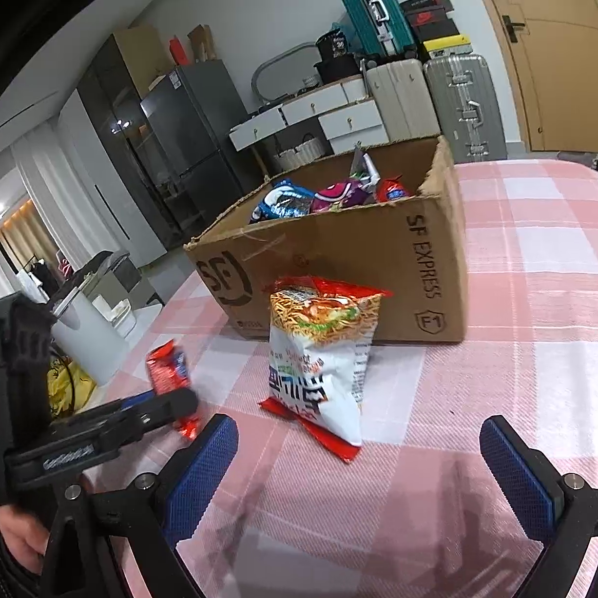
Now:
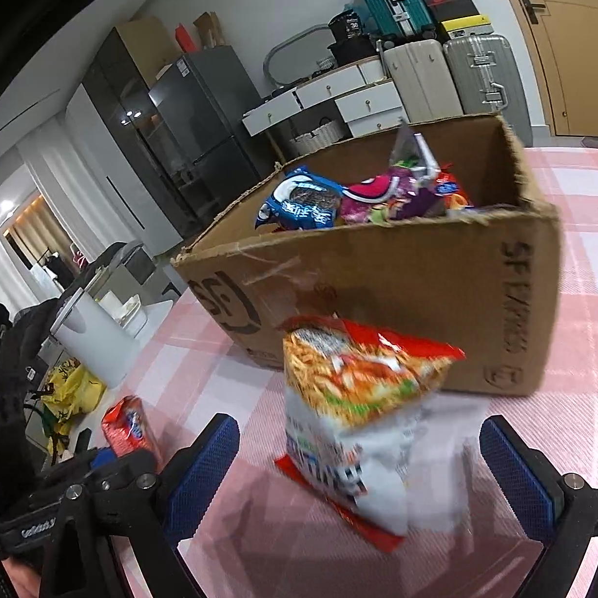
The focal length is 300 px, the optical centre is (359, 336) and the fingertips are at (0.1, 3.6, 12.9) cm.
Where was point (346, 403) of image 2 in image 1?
[311, 324]
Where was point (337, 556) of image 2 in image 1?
[308, 475]
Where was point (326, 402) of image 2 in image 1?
[298, 326]
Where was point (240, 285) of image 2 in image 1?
[240, 261]
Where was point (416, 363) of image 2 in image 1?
[358, 299]
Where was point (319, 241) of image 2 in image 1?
[297, 223]
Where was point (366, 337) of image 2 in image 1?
[328, 289]
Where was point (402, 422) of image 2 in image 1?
[353, 350]
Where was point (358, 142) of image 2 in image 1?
[334, 160]
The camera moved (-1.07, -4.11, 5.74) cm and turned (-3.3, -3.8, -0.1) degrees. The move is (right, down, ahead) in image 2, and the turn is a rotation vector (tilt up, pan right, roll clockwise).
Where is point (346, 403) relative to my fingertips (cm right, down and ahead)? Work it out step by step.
In image 1: (311, 324)
Lens distortion: small
Without the rotation = (311, 324) rotated by (3.3, 3.8, 0.1) degrees = (331, 307)
Disparity in y = 307 - 403 = -96 px
Pixels from centre = 307 - 336 = -29 px
Depth = (focal length * move down - pixels from centre * move ahead) / disparity = (300 * (-4.11) - (-29) * 5.74) / (-96) = (-1233 - (-166.46)) / (-96) = -1066.54 / (-96) = 11.1 cm
Right of the camera = (x - centre x) * depth / focal length = (346 - 359) * 11.1 / 300 = -0.5 cm
Down from the camera = (y - centre y) * depth / focal length = (403 - 336) * 11.1 / 300 = 2.5 cm
Offset = (right, down, depth) - fingertips = (-0.5, 2.5, 11.1) - (0.1, 3.6, 12.9) = (-0.6, -1.1, -1.8) cm
Would the fingertips close on that exact spot? maybe
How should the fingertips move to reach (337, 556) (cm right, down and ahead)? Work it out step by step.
In image 1: (308, 475)
Lens distortion: too large to triangulate
Estimated depth ~ 13.1 cm
Right of the camera ~ -1.2 cm
Down from the camera ~ 12.0 cm
Offset = (right, down, depth) - fingertips = (-1.2, 12.0, 13.1) - (0.1, 3.6, 12.9) = (-1.3, 8.4, 0.2) cm
Would the fingertips close on that exact spot? no
